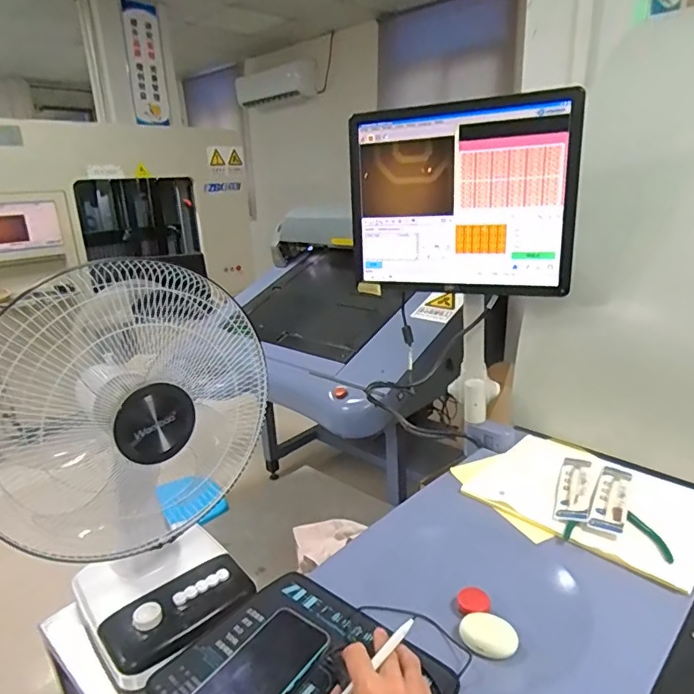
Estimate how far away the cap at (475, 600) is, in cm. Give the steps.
Edges: (455, 600), (490, 600)
Physical size ~ 4.3 cm
Size in the image = 490 - 455 = 35 px
Focal length ~ 500 px
Depth = focal length * physical size / size in the image = 500 * 4.3 / 35 = 61.4 cm
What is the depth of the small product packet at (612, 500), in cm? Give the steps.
Edges: (619, 468), (603, 531)
Physical size ~ 9.7 cm
Size in the image = sqrt((619 - 603)**2 + (531 - 468)**2) = 65 px
Depth = focal length * physical size / size in the image = 500 * 9.7 / 65 = 74.6 cm
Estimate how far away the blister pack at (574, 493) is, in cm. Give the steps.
Edges: (579, 458), (568, 521)
Physical size ~ 9.8 cm
Size in the image = sqrt((579 - 568)**2 + (521 - 458)**2) = 64 px
Depth = focal length * physical size / size in the image = 500 * 9.8 / 64 = 76.6 cm
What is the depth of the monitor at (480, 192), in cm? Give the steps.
Edges: (351, 191), (577, 191)
Physical size ~ 37.9 cm
Size in the image = 577 - 351 = 226 px
Depth = focal length * physical size / size in the image = 500 * 37.9 / 226 = 83.8 cm
